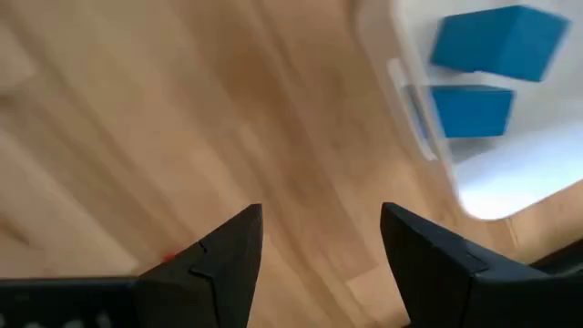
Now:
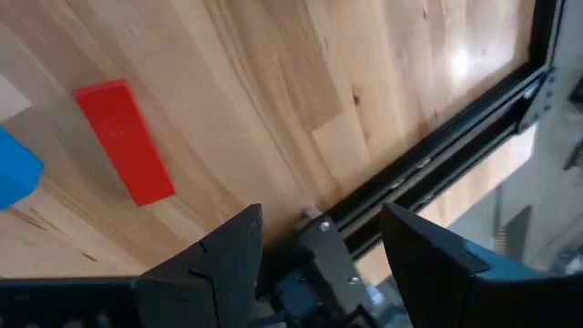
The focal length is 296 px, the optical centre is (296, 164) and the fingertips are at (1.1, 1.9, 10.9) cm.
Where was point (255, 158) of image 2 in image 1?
[291, 301]
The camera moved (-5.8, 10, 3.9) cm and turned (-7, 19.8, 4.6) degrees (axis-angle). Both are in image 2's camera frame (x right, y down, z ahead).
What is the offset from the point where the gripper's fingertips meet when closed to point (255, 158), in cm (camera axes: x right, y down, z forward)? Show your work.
Match in image 1: (291, 301)
Lens distortion: small
Corrected for the turn = (291, 301) rotated by (7, -19.8, -4.6) degrees = (197, 270)
Disparity in y = 270 - 158 = 112 px
Pixels from centre = 270 - 164 = 106 px
Depth = (focal length * move down - pixels from centre * move ahead) / disparity = (296 * 10 - 106 * 3.9) / 112 = (2960 - 413.4) / 112 = 2546.6 / 112 = 22.7 cm
Right of the camera = (x - centre x) * depth / focal length = (255 - 296) * 22.7 / 296 = -3.1 cm
Down from the camera = (y - centre y) * depth / focal length = (158 - 164) * 22.7 / 296 = -0.5 cm
From the fingertips = (right, down, depth) - fingertips = (-3.1, -0.5, 22.7) - (1.1, 1.9, 10.9) = (-4.2, -2.4, 11.8) cm
Between the fingers? no
